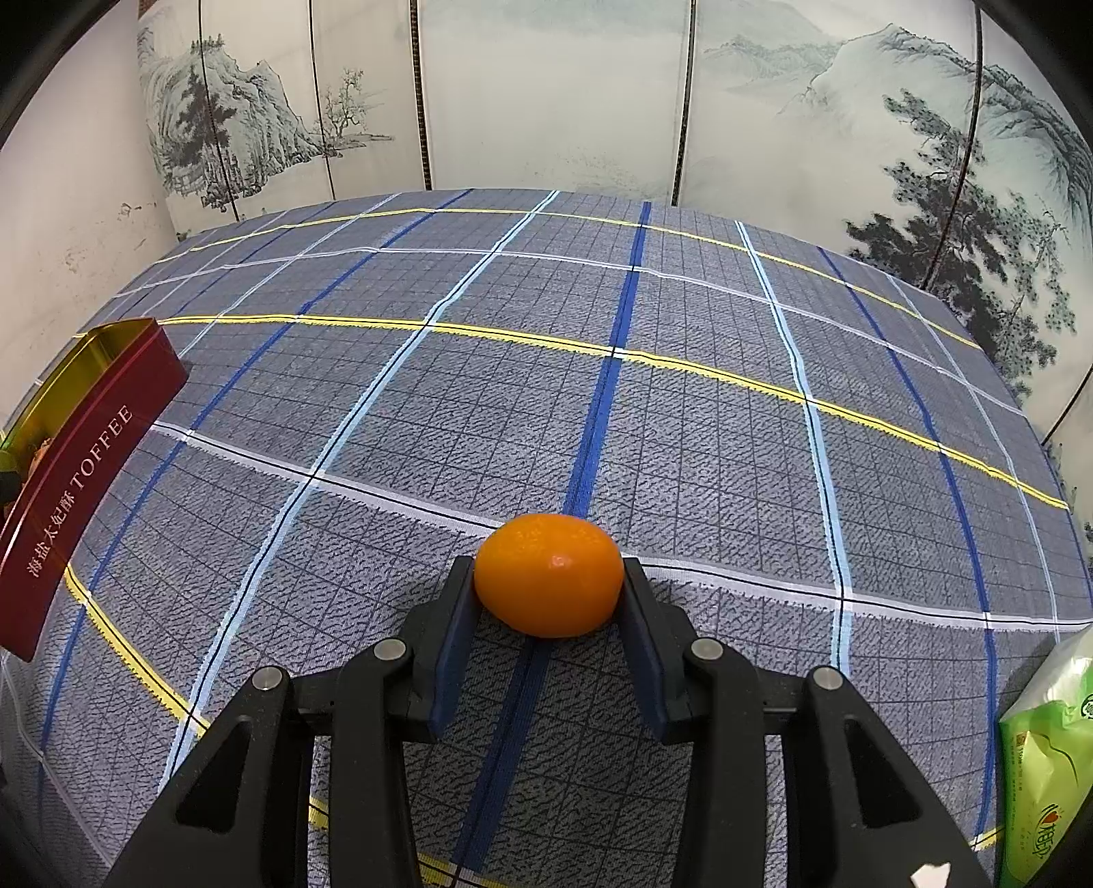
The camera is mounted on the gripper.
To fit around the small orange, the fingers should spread 4cm.
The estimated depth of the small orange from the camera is 10cm.
